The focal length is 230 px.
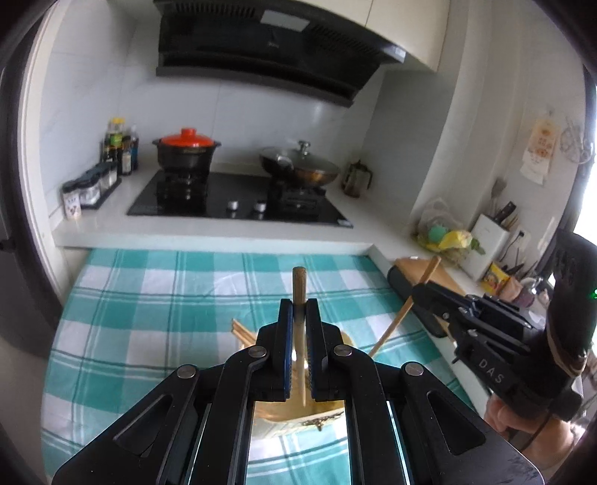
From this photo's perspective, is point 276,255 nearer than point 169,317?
No

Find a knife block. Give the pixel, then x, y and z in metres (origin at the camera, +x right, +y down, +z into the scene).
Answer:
(488,239), at (0.761, -0.031, 0.680)

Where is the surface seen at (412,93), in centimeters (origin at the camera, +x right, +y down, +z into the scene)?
(52.3, -69.5, 77.8)

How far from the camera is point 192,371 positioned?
0.066m

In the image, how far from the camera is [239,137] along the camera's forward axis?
956 mm

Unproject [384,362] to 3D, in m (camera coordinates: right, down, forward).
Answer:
(0.192, 0.251, 0.430)

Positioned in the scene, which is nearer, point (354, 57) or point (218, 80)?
point (354, 57)

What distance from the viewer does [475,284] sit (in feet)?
2.373

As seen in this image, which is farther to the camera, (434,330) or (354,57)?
(354,57)

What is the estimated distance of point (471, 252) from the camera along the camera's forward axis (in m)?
0.753

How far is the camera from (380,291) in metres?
0.635

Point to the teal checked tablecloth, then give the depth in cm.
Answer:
(149, 317), 37.9 cm

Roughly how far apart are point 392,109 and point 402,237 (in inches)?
24.97

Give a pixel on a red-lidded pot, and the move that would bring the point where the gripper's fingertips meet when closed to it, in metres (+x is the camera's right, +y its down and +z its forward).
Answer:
[186, 149], offset (-0.346, -0.341, 0.490)

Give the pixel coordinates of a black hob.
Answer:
[238,202]

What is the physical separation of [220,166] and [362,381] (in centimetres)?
108.7

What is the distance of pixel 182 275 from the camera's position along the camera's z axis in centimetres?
49.8

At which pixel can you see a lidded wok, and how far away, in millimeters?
(300, 168), 716 millimeters

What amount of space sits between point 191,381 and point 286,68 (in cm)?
101.2

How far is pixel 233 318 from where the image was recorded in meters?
0.447

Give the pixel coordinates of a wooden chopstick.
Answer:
(299, 284)

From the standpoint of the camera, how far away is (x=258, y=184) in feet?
3.107

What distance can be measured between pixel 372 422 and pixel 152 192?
33.23 inches
